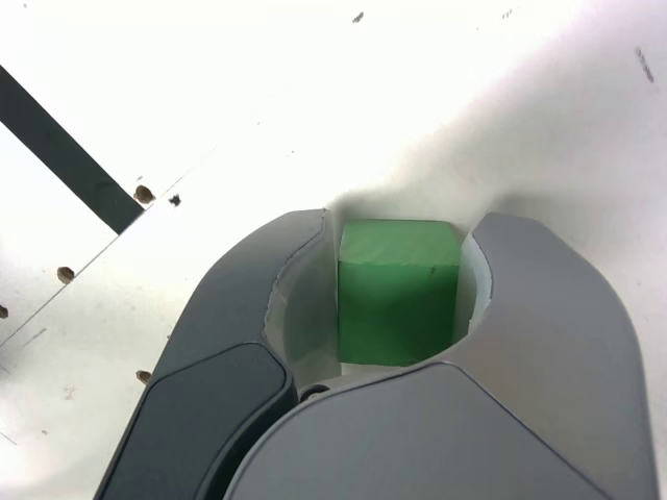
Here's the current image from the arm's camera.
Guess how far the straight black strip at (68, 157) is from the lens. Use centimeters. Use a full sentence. In this image, the depth of the straight black strip at (68, 157) is roughly 17.2 centimeters.
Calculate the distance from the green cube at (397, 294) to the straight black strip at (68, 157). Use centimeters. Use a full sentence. Measured in 3D, the distance from the green cube at (397, 294) to the straight black strip at (68, 157) is 15.1 centimeters.
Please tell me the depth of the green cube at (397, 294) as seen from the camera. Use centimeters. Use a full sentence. The z-distance from the camera to the green cube at (397, 294) is 12.2 centimeters.
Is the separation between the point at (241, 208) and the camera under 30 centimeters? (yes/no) yes
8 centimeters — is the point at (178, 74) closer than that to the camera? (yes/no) no
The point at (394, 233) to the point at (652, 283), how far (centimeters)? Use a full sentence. The real-world distance between the point at (394, 233) and the point at (652, 283) is approximately 11.1 centimeters.
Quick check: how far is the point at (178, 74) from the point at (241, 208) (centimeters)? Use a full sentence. Between the point at (178, 74) and the point at (241, 208), the distance is 5.6 centimeters.
